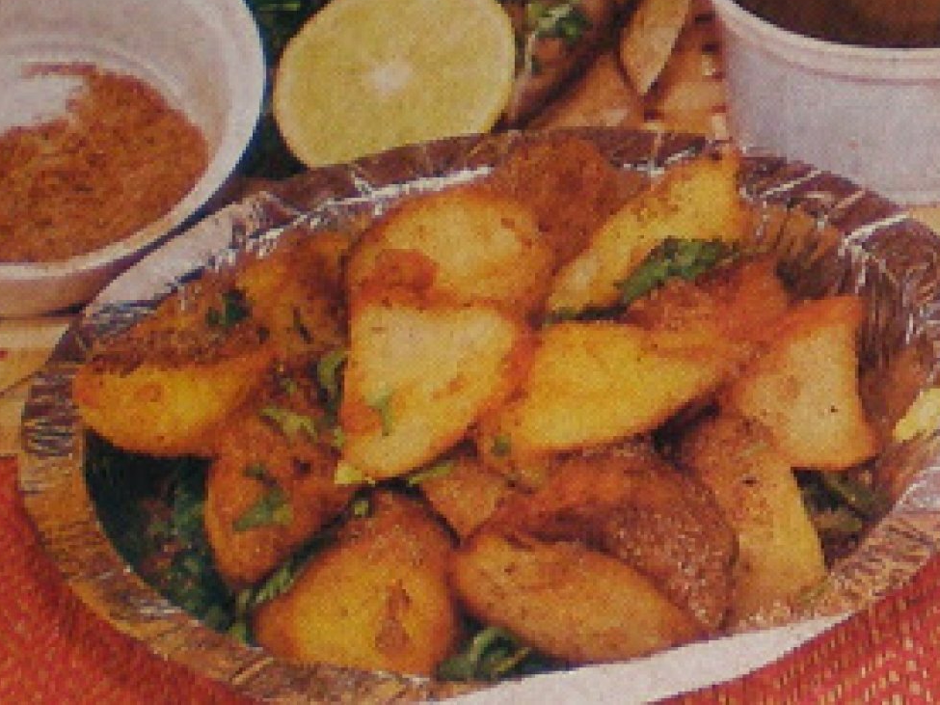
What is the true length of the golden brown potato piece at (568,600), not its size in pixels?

4 centimeters.

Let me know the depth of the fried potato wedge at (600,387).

36 centimeters.

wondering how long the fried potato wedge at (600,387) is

4 centimeters.

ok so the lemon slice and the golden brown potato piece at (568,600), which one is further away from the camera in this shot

The lemon slice.

